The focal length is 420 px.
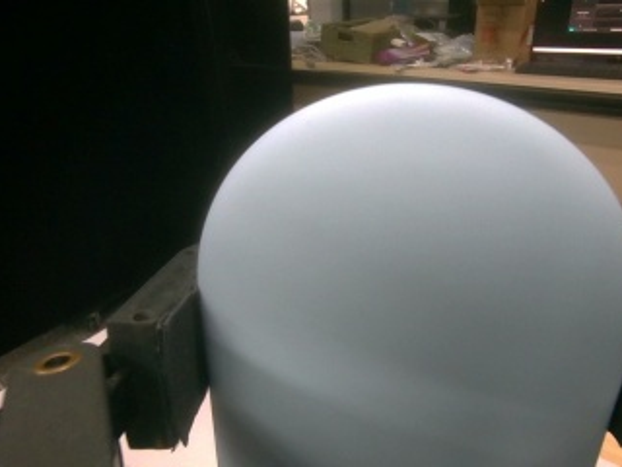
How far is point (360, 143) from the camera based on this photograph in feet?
0.220

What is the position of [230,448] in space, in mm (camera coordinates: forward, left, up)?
(84, 16, -42)

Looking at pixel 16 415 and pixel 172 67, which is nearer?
pixel 16 415

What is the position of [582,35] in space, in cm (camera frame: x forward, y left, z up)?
(144.0, -97.9, 71.4)

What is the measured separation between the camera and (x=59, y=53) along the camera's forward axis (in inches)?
41.20

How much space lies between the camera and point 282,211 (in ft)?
0.228

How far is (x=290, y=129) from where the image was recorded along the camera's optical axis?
0.074 metres

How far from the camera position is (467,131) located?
0.064 m

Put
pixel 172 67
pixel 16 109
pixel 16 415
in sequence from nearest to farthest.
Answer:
pixel 16 415
pixel 16 109
pixel 172 67

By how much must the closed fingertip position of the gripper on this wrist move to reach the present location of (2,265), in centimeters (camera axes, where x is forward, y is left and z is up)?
(97.5, 76.6, -7.2)

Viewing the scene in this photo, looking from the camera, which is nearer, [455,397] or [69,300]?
[455,397]

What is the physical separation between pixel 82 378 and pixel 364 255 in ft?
0.146

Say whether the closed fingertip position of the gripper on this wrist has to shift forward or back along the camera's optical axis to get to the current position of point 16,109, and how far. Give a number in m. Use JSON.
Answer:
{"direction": "forward", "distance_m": 0.898}

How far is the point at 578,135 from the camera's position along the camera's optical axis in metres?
1.348

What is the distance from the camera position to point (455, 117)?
6.5 cm

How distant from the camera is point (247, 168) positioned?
76 mm

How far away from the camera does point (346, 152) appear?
6.7 centimetres

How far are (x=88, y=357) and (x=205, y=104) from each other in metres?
1.423

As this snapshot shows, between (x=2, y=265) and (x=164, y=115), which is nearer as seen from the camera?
(x=2, y=265)

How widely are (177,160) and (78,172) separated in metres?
0.304

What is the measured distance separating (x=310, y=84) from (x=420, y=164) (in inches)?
52.82

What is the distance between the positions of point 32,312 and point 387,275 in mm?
1388

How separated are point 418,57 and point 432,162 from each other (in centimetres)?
178.1

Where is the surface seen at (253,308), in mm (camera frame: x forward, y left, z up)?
(72, 9, -13)

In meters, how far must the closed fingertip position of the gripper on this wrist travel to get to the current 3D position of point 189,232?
1.500

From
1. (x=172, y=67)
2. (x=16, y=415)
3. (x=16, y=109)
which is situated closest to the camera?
(x=16, y=415)

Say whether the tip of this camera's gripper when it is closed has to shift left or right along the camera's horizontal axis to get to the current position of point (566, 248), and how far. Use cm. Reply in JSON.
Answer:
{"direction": "right", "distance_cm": 2.1}
